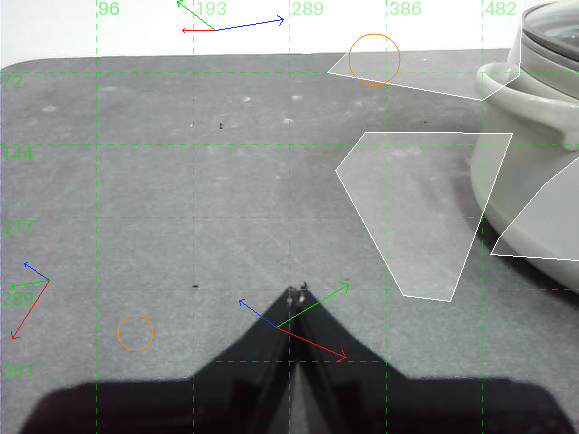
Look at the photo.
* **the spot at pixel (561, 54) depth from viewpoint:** 22.2 cm
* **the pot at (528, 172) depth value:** 24.6 cm
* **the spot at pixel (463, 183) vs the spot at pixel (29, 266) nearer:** the spot at pixel (29, 266)
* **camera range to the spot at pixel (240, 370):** 8.2 cm
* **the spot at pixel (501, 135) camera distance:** 27.0 cm
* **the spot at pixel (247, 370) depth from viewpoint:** 8.2 cm
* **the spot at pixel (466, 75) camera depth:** 59.5 cm
